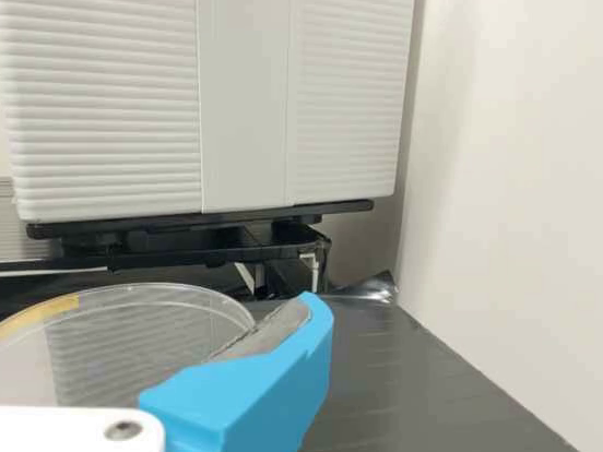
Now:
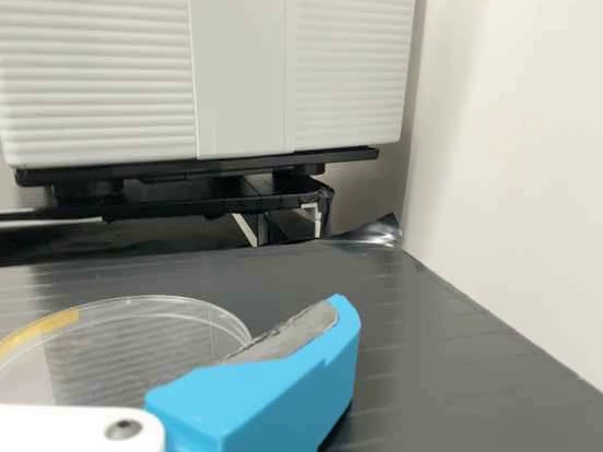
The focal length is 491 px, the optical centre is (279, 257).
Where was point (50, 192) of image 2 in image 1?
[58, 243]
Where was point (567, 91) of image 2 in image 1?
[551, 156]
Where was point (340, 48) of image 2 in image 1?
[337, 111]
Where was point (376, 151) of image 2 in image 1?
[371, 203]
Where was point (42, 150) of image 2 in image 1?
[54, 205]
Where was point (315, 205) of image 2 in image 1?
[313, 255]
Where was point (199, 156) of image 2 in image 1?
[204, 210]
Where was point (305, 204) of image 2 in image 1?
[303, 254]
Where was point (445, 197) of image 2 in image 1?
[438, 249]
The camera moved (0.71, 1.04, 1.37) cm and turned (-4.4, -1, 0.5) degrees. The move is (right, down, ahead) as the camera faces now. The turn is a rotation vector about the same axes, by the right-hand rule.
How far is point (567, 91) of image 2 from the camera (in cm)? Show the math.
Same point in image 1: (551, 156)
Lens distortion: small
With the camera's turn undone = (551, 156) rotated by (4.4, 1, -0.5) degrees = (567, 112)
Parallax in y = 112 - 91 = 21 px
Pixels from centre = 112 - 257 = -145 px
Depth = (focal length × move down - pixels from centre × move ahead) / parallax = (491 × 1.04 - (-145) × 1.37) / 21 = (510.64 - (-198.65)) / 21 = 709.29 / 21 = 33.8 cm
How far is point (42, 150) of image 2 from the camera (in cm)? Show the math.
Same point in image 1: (54, 205)
Lens distortion: small
With the camera's turn undone = (54, 205) rotated by (4.4, 1, -0.5) degrees = (61, 169)
Parallax in x = 61 - 42 = 19 px
Pixels from centre = 61 - 279 = -218 px
Depth = (focal length × move right - pixels from centre × move ahead) / parallax = (491 × 0.71 - (-218) × 1.37) / 19 = (348.61 - (-298.66)) / 19 = 647.27 / 19 = 34.1 cm
